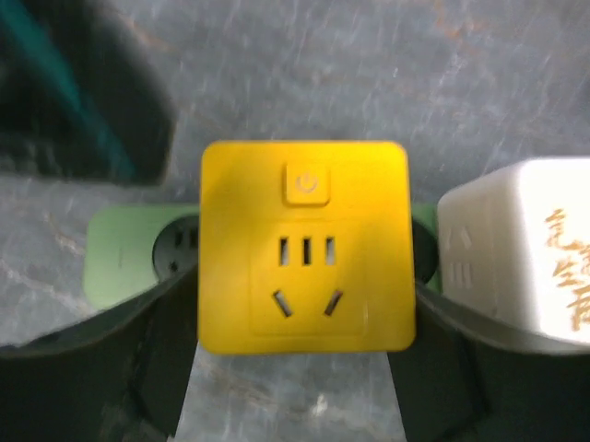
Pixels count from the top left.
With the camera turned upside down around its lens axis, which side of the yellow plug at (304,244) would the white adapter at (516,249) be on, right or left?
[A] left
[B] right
A
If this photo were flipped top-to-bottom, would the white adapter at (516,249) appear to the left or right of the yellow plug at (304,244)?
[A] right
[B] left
A
